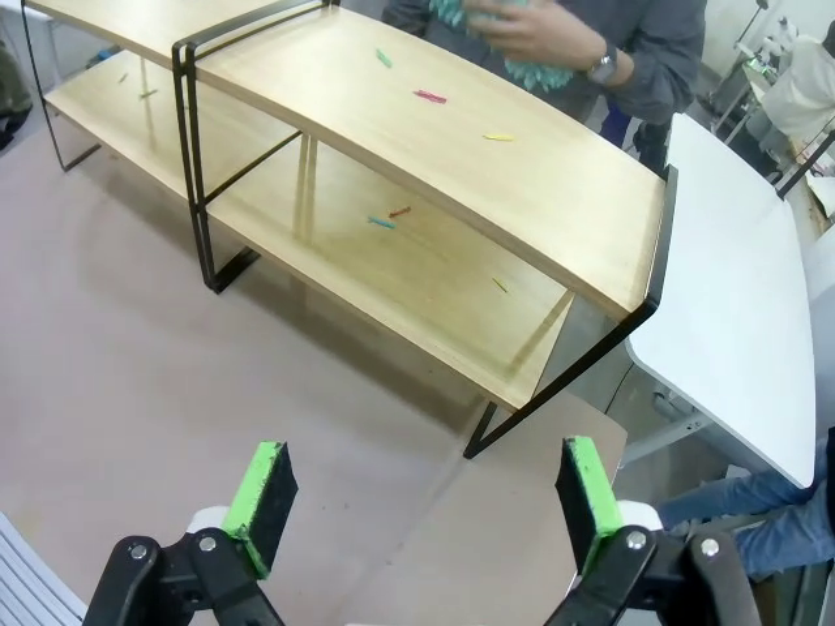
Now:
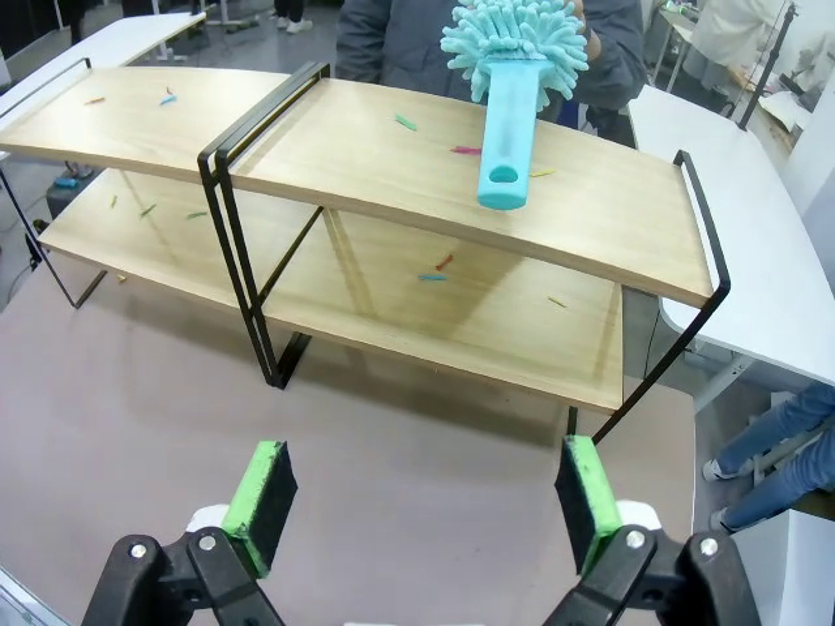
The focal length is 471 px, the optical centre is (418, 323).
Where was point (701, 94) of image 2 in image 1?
[755, 154]
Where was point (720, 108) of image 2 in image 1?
[768, 173]
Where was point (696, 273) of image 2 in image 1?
[627, 283]
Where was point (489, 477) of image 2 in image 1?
[383, 441]
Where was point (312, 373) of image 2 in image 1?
[250, 287]
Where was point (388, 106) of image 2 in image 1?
[378, 42]
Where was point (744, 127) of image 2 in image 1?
[782, 196]
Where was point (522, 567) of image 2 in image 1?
[384, 541]
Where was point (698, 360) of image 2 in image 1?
[668, 409]
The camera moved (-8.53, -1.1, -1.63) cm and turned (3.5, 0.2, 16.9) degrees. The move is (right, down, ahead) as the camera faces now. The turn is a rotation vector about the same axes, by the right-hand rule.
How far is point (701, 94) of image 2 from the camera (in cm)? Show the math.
Same point in image 1: (755, 154)
Lens distortion: too large to triangulate
Depth by eye ≈ 229.4 cm
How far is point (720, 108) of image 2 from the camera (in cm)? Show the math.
Same point in image 1: (768, 173)
Lens distortion: too large to triangulate
Depth by eye ≈ 196.5 cm
